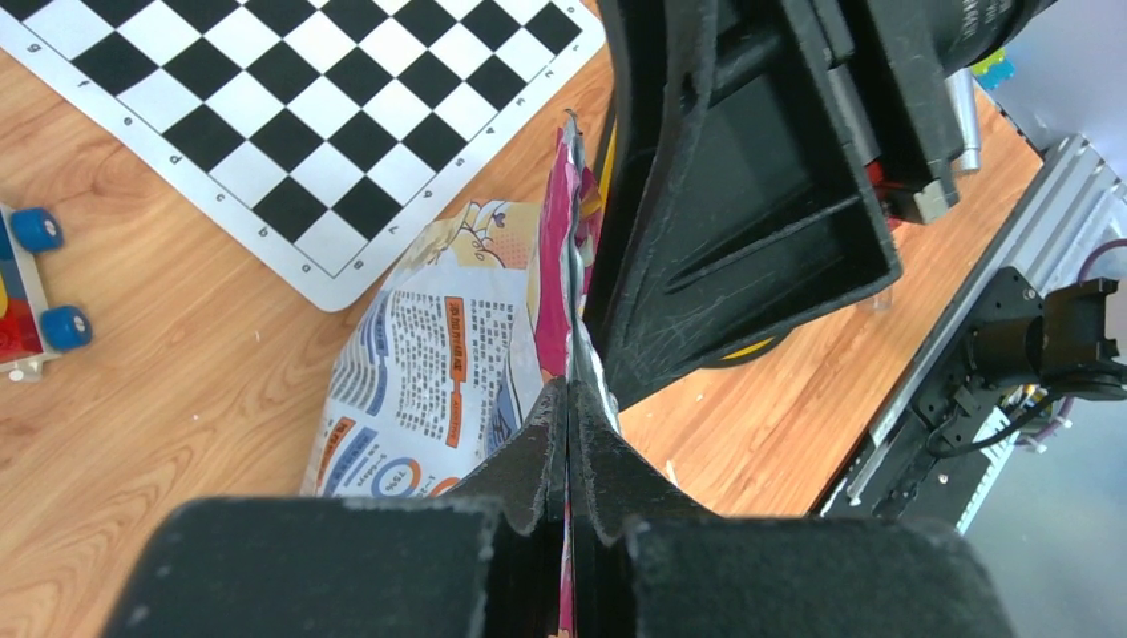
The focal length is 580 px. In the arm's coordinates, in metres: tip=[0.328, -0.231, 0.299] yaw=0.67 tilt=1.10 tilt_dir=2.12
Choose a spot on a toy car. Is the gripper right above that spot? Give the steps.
Toy car: at (44, 331)
Where the gripper would land: (478, 419)
Gap right in the image ≈ -0.261 m
Gap up in the image ≈ 0.046 m
Image right, in the arm's axes = (cos(yaw), sin(yaw)) = (cos(0.67), sin(0.67)) = (0.784, 0.621)
Image up, in the arm's axes = (-sin(yaw), cos(yaw)) = (-0.621, 0.784)
Move = gap right * image right + gap up * image up = -0.261 * (0.784, 0.621) + 0.046 * (-0.621, 0.784) = (-0.233, -0.126) m
Goal = tip + move = (0.328, -0.231) + (-0.233, -0.126) = (0.095, -0.357) m
Distance to move = sqrt((-0.233)^2 + (-0.126)^2) = 0.265 m
Lined up (within 0.02 m)? 0.265 >= 0.02, so no
